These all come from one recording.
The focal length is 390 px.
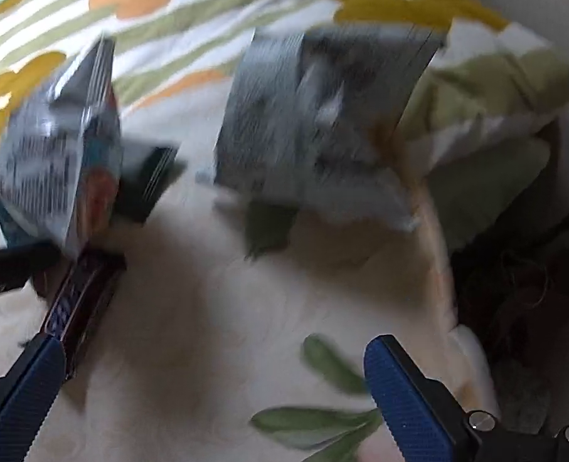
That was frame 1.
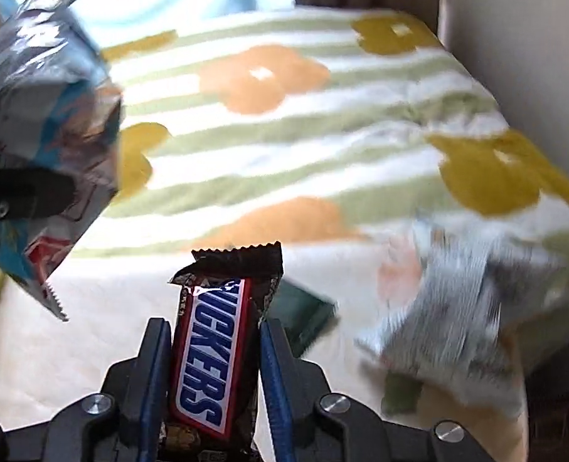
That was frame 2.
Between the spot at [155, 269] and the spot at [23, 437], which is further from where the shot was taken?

Of the spot at [23, 437] and the spot at [155, 269], the one with the larger depth is the spot at [155, 269].

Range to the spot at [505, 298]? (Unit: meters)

The camera sees the spot at [505, 298] at a depth of 0.219 meters.

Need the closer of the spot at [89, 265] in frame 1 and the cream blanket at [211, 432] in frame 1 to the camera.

Between the spot at [89, 265] in frame 1 and the cream blanket at [211, 432] in frame 1, the one more in the foreground is the cream blanket at [211, 432] in frame 1.

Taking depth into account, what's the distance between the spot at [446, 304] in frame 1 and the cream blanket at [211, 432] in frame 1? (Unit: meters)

The spot at [446, 304] in frame 1 and the cream blanket at [211, 432] in frame 1 sit about 0.124 meters from each other.

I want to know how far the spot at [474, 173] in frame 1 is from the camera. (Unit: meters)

The distance between the lens and the spot at [474, 173] in frame 1 is 0.442 meters.

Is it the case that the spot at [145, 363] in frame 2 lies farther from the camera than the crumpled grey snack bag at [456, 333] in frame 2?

no

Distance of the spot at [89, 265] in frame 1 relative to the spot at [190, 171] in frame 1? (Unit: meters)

A straight line from the spot at [190, 171] in frame 1 to the spot at [89, 265] in frame 1 would be 0.083 meters long.

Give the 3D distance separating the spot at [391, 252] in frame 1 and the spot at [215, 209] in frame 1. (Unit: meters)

Going straight from the spot at [391, 252] in frame 1 to the spot at [215, 209] in frame 1 covers 0.099 meters.

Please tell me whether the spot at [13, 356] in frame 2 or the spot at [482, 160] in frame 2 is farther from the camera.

Depth comparison of the spot at [13, 356] in frame 2 and the spot at [482, 160] in frame 2: the farther is the spot at [482, 160] in frame 2.

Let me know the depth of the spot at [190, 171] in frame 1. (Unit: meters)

The spot at [190, 171] in frame 1 lies at roughly 0.228 meters from the camera.

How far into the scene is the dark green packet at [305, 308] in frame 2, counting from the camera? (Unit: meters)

The range from the camera to the dark green packet at [305, 308] in frame 2 is 0.276 meters.

